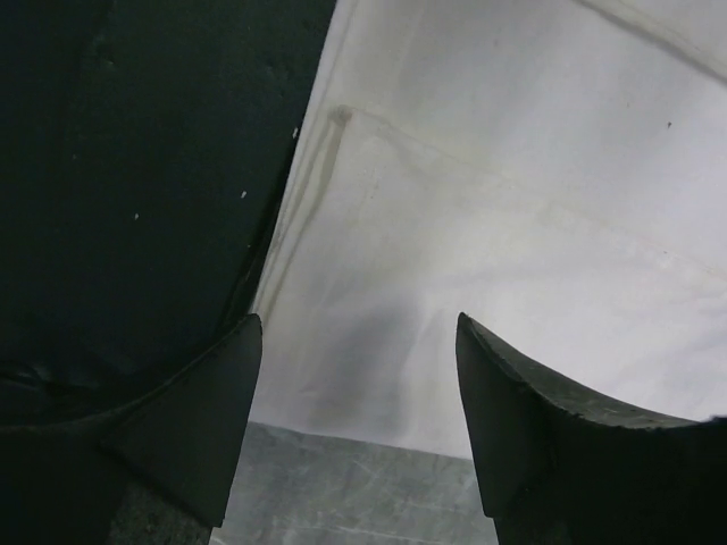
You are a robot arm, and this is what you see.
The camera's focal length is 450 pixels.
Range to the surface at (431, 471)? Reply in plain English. That's 21.0 centimeters.
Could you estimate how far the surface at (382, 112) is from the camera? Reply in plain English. It's 14.9 centimeters away.
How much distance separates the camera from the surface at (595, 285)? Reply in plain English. It's 18.6 centimeters away.
